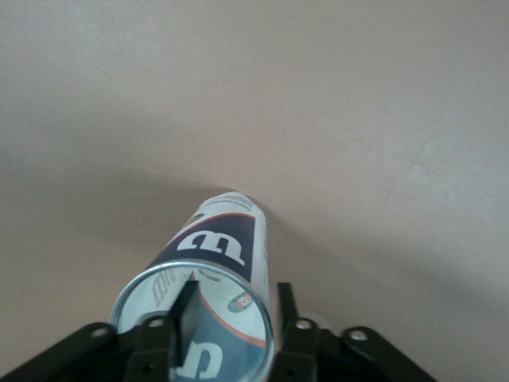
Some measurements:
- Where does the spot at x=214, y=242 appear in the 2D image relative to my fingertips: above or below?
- The spot at x=214, y=242 appears above the fingertips in the 2D image.
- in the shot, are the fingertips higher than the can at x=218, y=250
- No.
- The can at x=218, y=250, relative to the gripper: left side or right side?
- The can at x=218, y=250 lies to the gripper's left.
